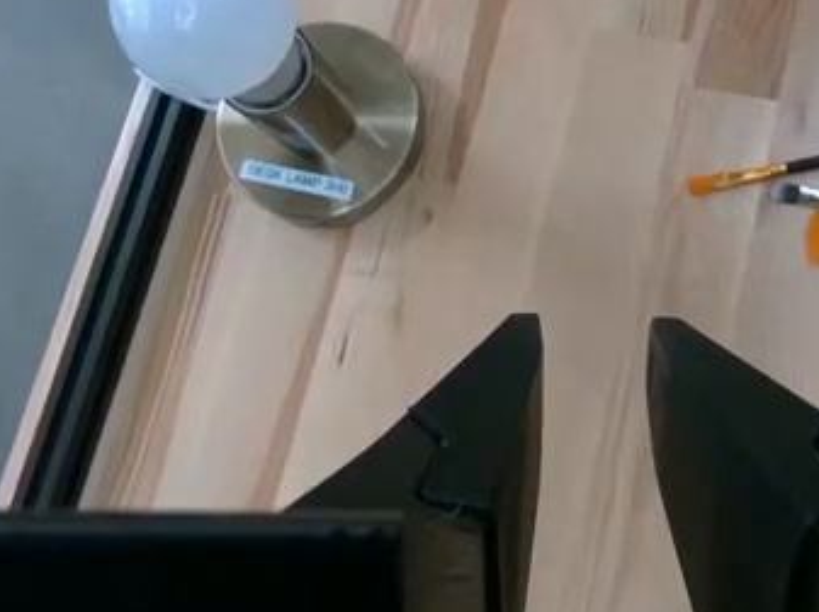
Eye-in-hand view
- Of the two ends of the x-interval covering the white ball lamp and the thin paintbrush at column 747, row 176, which, right or left, is set by the thin paintbrush?
- Right.
- Starting at the middle of the photo, does the path to the thin paintbrush head towards or away from the right border?
- Towards.
